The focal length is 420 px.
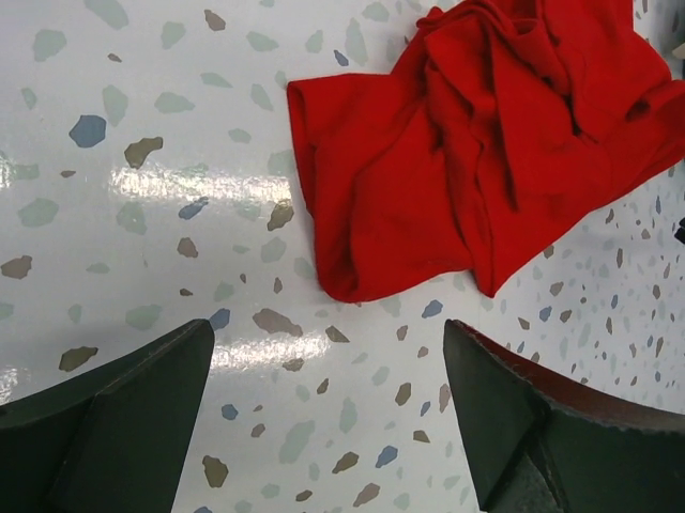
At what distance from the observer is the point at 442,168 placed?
257 mm

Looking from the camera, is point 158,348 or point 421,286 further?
point 421,286

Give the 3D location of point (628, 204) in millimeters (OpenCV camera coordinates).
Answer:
(294, -58, 434)

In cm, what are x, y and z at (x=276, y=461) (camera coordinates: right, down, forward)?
(-4.1, 11.3, 23.3)

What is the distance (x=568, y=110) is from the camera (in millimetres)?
290

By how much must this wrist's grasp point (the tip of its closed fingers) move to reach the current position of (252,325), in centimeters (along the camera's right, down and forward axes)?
(-4.4, 1.1, 7.4)

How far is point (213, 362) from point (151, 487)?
11.2cm

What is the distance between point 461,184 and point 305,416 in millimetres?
169

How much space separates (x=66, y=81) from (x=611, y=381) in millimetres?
512

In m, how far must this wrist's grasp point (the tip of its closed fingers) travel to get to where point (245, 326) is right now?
0.086

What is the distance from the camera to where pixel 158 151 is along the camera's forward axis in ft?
0.637

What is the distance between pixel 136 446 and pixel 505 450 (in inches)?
3.29

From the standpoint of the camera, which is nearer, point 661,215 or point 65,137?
point 65,137

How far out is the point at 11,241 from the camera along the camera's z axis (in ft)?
0.546

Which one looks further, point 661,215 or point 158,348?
point 661,215

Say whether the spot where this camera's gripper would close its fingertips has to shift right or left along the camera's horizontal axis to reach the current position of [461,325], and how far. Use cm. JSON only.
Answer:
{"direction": "right", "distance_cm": 4.5}

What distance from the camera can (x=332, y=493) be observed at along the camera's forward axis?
25.4 cm

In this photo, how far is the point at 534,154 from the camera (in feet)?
0.875

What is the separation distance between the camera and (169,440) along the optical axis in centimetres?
11.2

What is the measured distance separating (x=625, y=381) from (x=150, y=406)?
50.1cm

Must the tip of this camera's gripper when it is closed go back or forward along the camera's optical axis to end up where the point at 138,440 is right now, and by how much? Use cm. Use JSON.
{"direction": "back", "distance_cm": 5.3}

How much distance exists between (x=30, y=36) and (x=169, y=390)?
0.522ft

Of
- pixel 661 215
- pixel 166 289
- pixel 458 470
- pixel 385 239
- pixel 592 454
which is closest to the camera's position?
pixel 592 454

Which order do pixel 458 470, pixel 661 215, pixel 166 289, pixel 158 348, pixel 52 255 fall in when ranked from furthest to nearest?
pixel 661 215 → pixel 458 470 → pixel 166 289 → pixel 52 255 → pixel 158 348

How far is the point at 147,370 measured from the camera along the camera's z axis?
3.89 inches

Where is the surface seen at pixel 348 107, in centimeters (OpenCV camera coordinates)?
(-0.1, -8.8, 23.9)

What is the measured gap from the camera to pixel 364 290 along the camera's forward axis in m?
0.224
